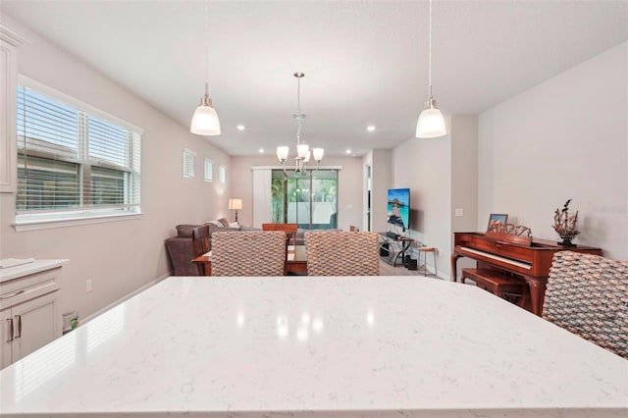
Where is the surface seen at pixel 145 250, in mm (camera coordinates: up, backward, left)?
(-550, -3736, 2217)

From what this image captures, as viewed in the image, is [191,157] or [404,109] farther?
[191,157]

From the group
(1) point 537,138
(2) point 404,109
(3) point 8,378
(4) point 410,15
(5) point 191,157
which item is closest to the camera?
(3) point 8,378

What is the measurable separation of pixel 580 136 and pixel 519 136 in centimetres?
76

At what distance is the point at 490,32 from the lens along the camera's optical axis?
214 centimetres

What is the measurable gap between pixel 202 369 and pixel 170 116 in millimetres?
4542

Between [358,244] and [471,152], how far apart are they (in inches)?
130

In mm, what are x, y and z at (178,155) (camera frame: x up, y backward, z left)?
(892, -4730, 2267)

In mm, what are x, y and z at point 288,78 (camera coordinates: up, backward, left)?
(1358, -2961, 261)

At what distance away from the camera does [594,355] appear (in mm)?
689

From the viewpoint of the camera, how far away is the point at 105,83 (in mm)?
2984

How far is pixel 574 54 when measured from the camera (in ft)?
8.03

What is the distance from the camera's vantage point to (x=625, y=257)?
2.27 m

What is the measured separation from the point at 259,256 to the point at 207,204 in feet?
16.1

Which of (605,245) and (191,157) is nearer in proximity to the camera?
(605,245)

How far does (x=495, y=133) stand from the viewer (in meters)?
3.80

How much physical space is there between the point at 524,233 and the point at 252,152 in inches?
243

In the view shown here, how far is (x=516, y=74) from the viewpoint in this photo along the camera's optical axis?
9.25 ft

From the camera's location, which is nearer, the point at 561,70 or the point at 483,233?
the point at 561,70

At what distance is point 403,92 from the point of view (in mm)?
3348

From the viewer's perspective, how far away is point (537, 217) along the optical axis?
3109 mm

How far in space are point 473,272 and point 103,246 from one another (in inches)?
156

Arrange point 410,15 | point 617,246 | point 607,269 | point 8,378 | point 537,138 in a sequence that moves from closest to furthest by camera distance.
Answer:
1. point 8,378
2. point 607,269
3. point 410,15
4. point 617,246
5. point 537,138
